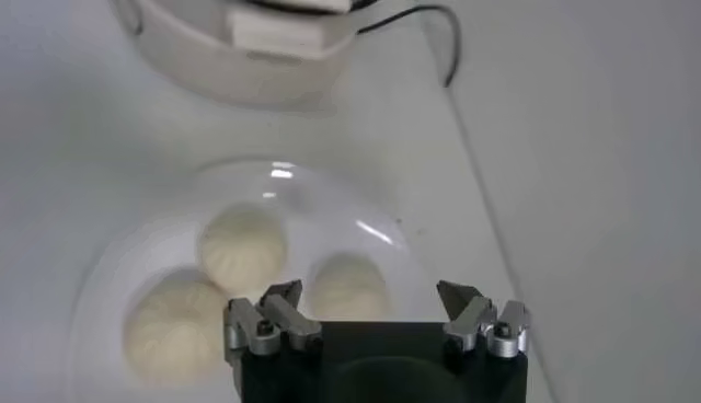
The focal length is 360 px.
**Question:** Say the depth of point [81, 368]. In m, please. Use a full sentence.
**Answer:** The distance from the camera to point [81, 368] is 0.264 m.

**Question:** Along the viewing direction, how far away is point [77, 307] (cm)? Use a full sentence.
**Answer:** From the viewpoint of this photo, point [77, 307] is 28.9 cm away.

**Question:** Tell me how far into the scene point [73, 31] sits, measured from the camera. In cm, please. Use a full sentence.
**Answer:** The distance between the lens and point [73, 31] is 37.7 cm.

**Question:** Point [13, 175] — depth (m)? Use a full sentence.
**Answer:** In this image, the depth of point [13, 175] is roughly 0.308 m.

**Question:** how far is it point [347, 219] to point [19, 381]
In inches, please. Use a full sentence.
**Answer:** The segment joining point [347, 219] and point [19, 381] has a length of 11.5 in.

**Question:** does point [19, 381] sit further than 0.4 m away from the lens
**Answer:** No

